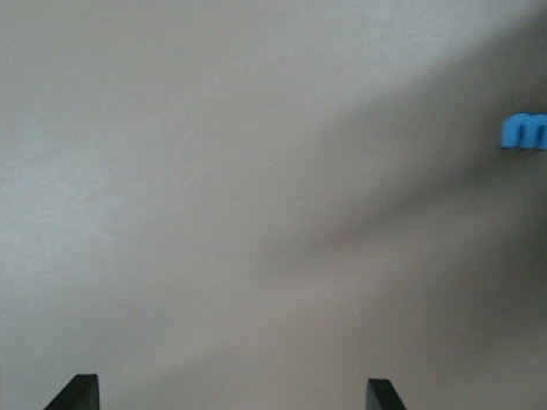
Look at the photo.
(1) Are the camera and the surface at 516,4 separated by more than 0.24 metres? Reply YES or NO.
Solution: YES
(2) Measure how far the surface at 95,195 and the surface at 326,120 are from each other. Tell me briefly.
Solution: I get 0.18 metres.
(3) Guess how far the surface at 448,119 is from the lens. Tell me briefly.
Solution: 0.34 metres.
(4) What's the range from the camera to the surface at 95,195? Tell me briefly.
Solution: Roughly 0.33 metres from the viewpoint.
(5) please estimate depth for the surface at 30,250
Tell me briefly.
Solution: It's 0.34 metres away.
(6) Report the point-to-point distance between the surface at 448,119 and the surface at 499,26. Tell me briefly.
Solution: Looks like 0.07 metres.
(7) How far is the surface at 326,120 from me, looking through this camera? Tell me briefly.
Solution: Depth: 0.33 metres.
